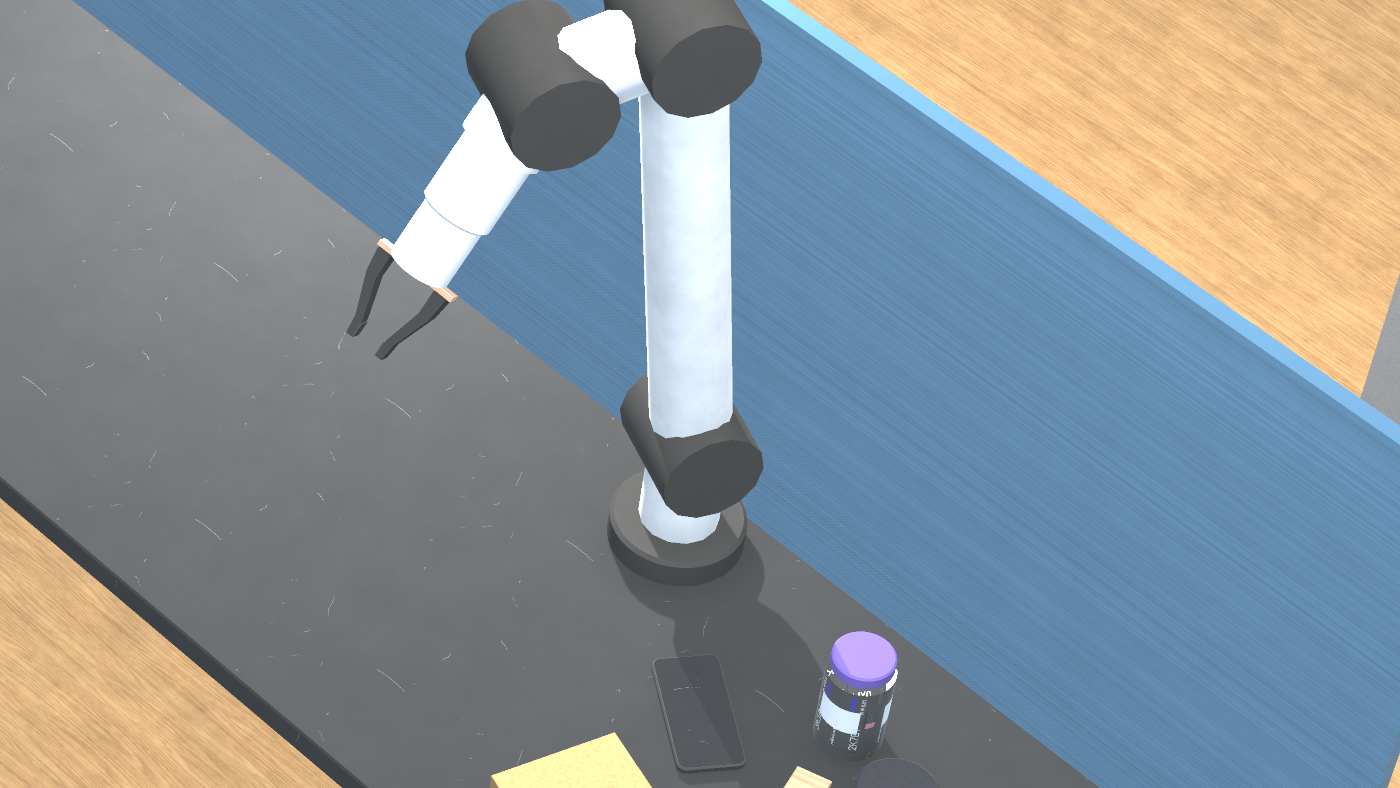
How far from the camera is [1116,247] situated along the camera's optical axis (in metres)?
4.15

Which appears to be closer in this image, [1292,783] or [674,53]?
[674,53]

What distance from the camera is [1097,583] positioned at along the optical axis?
4.41 m

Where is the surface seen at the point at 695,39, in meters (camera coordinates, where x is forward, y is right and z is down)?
(3.840, -0.004, -0.309)

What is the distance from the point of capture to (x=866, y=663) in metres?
4.17

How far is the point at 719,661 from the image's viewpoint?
4.30 meters

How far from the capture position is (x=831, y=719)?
4203mm

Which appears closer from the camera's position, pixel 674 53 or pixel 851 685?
pixel 674 53

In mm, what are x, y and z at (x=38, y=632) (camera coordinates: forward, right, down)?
(5475, -823, 297)

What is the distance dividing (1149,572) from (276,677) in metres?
0.86

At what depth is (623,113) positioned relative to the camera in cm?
458.9

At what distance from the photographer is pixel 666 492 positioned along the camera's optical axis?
4270 mm

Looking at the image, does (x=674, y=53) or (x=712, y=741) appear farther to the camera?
(x=712, y=741)

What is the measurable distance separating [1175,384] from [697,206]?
508 millimetres

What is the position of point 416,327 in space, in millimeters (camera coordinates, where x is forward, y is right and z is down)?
(4010, -258, -61)

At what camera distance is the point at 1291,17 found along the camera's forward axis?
6.61m

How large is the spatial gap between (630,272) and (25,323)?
64.9 cm

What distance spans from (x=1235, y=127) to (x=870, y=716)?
2.42 m

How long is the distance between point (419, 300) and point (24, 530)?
1.16 metres

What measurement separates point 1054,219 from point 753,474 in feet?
1.29

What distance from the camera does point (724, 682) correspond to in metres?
4.28
